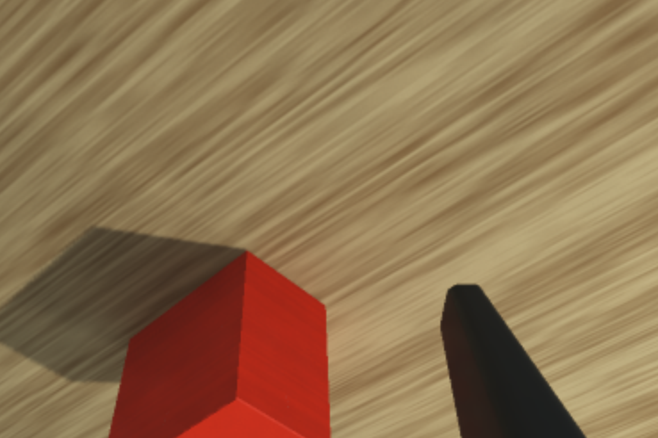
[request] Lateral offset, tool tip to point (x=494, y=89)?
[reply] right: 86 mm
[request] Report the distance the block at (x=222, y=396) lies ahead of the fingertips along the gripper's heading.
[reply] 68 mm
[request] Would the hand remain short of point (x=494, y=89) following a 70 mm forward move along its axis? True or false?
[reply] true
